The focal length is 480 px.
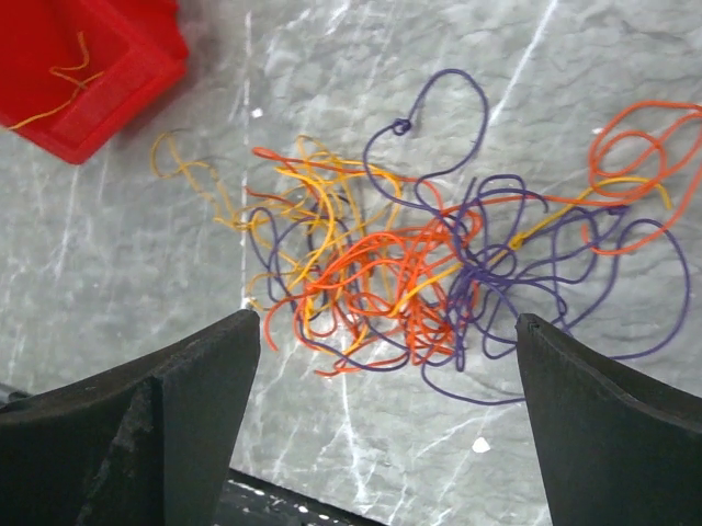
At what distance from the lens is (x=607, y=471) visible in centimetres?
7.7

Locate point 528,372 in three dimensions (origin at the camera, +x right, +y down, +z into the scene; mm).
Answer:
(50, 31, 129)

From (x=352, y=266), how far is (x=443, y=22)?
0.144 meters

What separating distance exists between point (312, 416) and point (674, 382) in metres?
0.216

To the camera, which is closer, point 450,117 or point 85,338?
point 450,117

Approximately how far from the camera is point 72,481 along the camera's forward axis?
0.071 m

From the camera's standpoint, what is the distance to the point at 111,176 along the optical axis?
38.1 centimetres

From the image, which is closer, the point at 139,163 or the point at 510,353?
the point at 510,353

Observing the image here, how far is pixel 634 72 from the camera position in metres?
0.206

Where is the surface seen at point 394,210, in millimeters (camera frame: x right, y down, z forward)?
(26, -30, 273)

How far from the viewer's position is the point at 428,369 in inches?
10.89

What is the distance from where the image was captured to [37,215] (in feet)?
1.410

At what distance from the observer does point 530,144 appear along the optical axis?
0.763 feet

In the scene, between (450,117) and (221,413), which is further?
(450,117)

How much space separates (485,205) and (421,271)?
0.051 metres

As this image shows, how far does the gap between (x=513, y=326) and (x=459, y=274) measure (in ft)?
0.133

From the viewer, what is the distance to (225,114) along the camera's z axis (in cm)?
32.1
